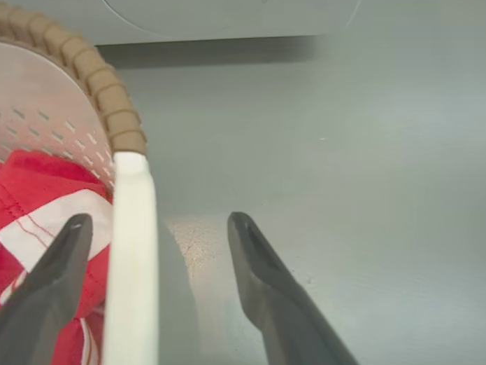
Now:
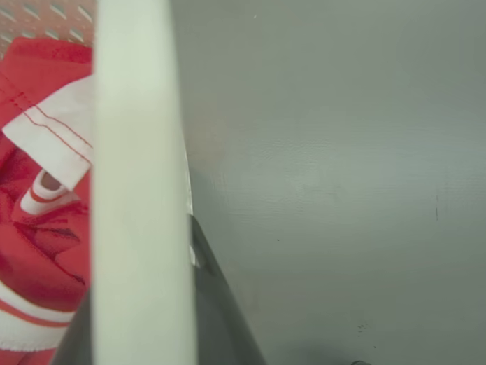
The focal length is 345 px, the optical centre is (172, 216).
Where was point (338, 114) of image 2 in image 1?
out of view
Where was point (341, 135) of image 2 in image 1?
out of view
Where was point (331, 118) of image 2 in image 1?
out of view
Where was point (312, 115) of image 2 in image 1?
out of view
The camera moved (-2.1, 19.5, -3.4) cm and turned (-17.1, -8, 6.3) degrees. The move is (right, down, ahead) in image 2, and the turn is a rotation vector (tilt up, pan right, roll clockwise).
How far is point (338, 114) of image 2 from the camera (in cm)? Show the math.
Match in image 1: out of view, so can't triangulate
Estimated depth ≈ 30.4 cm
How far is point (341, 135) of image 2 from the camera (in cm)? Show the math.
Match in image 1: out of view, so can't triangulate
Estimated depth ≈ 30.4 cm
